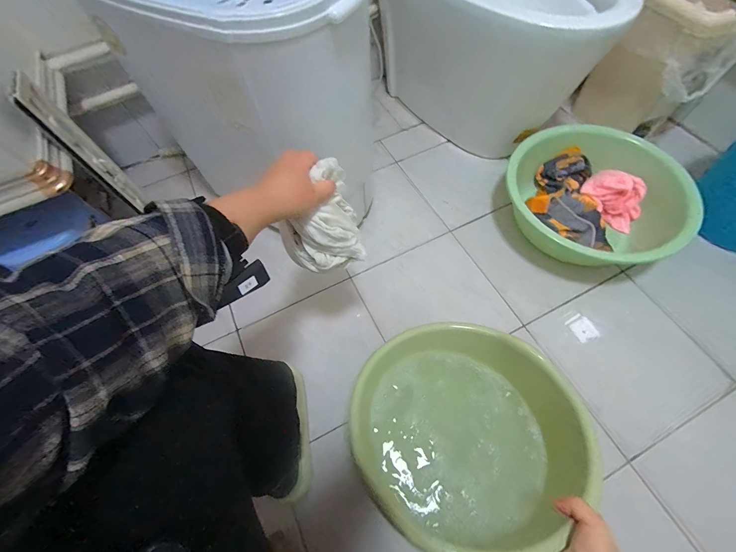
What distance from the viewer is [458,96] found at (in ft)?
3.26

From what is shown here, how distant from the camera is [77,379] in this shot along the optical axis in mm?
194

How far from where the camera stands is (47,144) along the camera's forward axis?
0.59 metres

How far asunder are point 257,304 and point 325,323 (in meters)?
0.17

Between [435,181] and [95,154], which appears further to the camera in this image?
[435,181]

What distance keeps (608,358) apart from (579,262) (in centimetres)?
23.3

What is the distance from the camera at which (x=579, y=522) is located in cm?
36.3

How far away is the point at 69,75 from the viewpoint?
79.6 centimetres

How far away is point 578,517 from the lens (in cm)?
36.7

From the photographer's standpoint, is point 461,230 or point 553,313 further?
point 461,230

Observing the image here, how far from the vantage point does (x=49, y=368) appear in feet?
0.61

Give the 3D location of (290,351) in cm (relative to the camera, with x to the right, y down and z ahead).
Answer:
(-18.2, 17.9, 74.5)

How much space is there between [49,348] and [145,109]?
99.0 cm

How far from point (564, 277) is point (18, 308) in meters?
0.95

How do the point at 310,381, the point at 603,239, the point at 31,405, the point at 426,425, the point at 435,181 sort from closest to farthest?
the point at 31,405
the point at 426,425
the point at 310,381
the point at 603,239
the point at 435,181

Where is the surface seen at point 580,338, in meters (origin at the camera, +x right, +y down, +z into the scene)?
(0.487, 0.144, 0.725)

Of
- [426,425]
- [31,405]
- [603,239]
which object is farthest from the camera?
[603,239]

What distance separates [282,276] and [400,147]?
0.58 metres

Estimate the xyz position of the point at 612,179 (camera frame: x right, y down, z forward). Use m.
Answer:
(0.631, -0.248, 0.815)

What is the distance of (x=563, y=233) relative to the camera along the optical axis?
2.668ft

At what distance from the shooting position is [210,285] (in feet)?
0.95

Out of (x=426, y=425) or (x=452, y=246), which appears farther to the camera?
(x=452, y=246)

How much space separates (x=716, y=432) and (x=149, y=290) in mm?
1114
